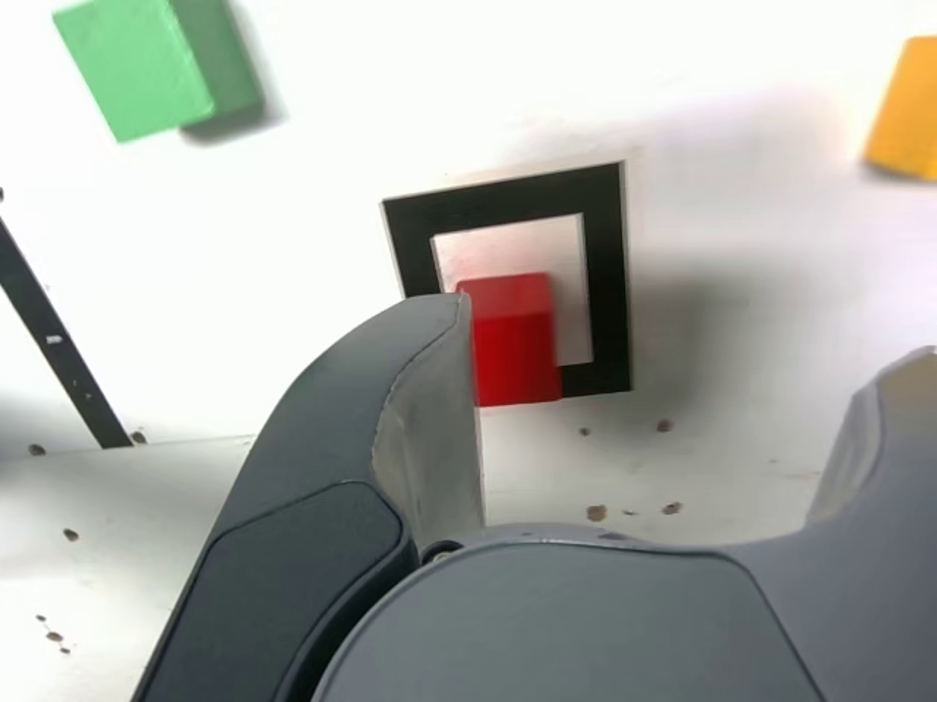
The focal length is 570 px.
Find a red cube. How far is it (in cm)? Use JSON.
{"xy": [513, 306], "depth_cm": 21.8}
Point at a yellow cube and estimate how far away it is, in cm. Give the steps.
Location: (902, 145)
Edge pixels: (901, 57), (901, 173)
Size in pixels = 173 − 57 = 116 px
Actual size ≈ 3.9 cm
Depth = focal length × actual size / size in pixels = 570 × 3.9 / 116 = 19.2 cm
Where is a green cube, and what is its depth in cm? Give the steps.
Location: (164, 65)
Edge pixels: (85, 80), (237, 32)
Size in pixels = √((237 − 85)² + (80 − 32)²) = 159 px
Actual size ≈ 5.3 cm
Depth = focal length × actual size / size in pixels = 570 × 5.3 / 159 = 19.0 cm
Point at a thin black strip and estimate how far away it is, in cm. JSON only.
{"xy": [24, 291], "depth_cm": 26.9}
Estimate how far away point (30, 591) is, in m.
0.383
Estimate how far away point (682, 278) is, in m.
0.240
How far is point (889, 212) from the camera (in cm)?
22.1
